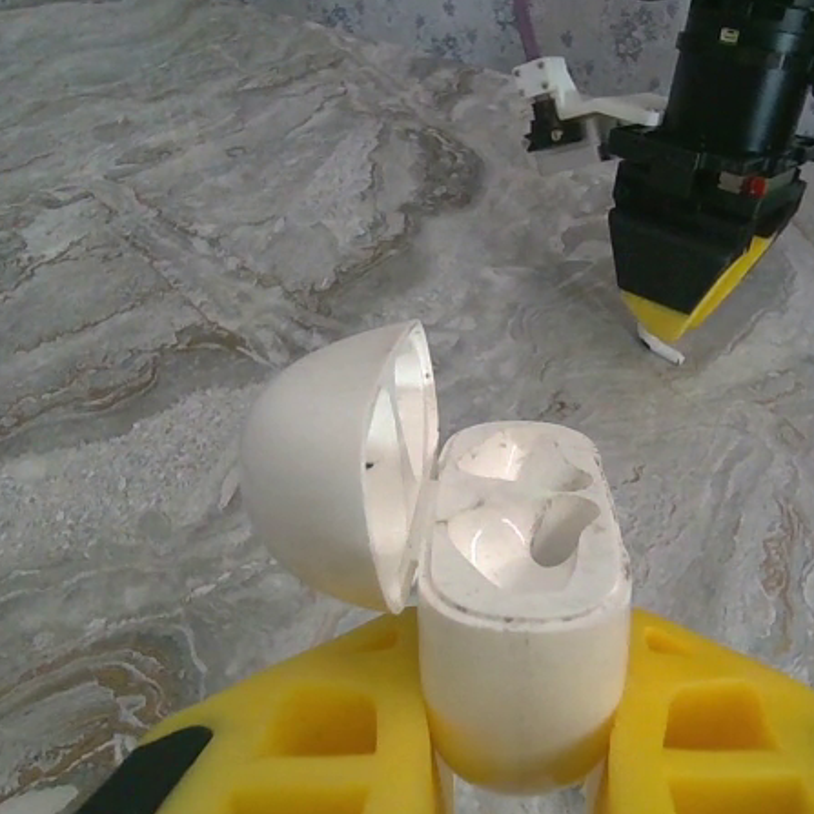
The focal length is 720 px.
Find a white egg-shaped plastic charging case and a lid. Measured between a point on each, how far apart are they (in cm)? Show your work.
White egg-shaped plastic charging case: at (505, 532), depth ≈ 7.5 cm
Lid: at (339, 447), depth ≈ 6.0 cm
Gap in the image plane ≈ 1.7 cm
Depth gap = 7.5 - 6.0 = 1.5 cm
Total distance = sqrt(gap in the image plane^2 + depth gap^2) = sqrt(1.7^2 + 1.5^2) = 2.3 cm
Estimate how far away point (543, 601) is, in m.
0.06
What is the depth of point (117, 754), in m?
0.21
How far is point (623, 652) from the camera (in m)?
0.07
